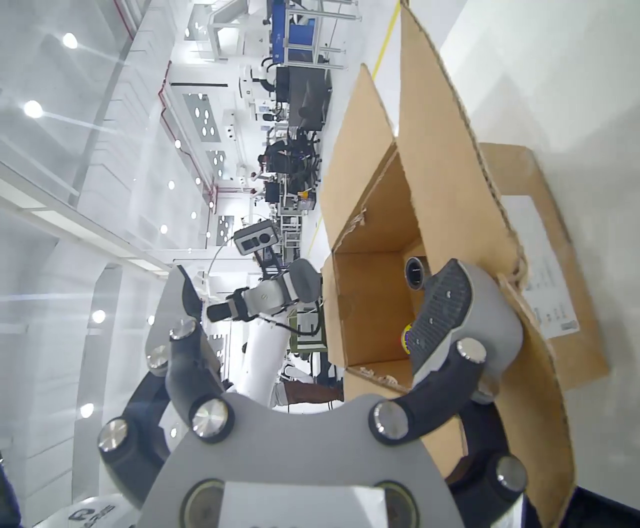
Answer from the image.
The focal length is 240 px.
### Give me the depth of point (x=98, y=62).
383 cm

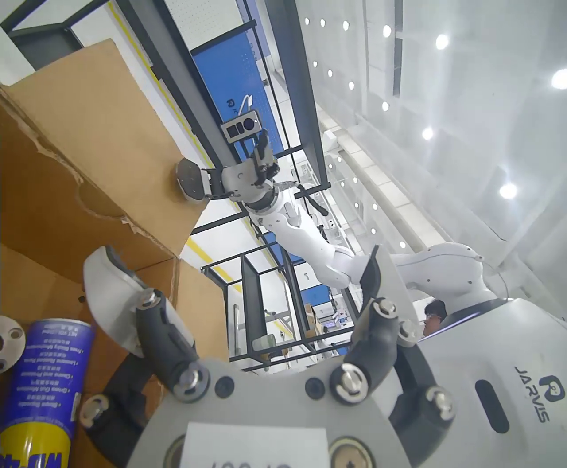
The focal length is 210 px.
### Give me the depth of point (x=387, y=366).
6 cm

